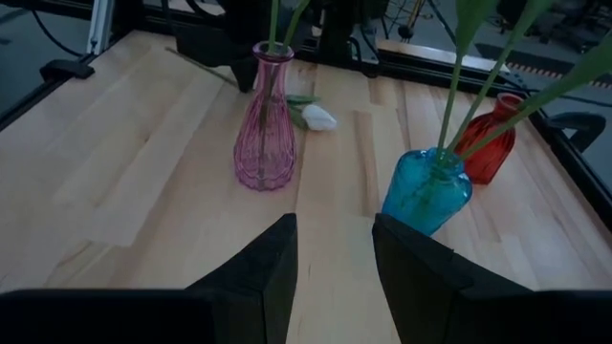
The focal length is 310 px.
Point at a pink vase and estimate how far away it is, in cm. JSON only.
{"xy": [264, 148], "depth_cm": 30.7}
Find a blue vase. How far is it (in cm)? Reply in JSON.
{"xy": [430, 187], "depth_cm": 26.3}
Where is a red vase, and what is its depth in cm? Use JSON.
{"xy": [483, 163], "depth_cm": 37.3}
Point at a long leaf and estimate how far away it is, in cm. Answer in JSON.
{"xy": [523, 24], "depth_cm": 18.8}
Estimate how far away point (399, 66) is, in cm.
56.7
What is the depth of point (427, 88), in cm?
55.6
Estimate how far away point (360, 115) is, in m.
0.46
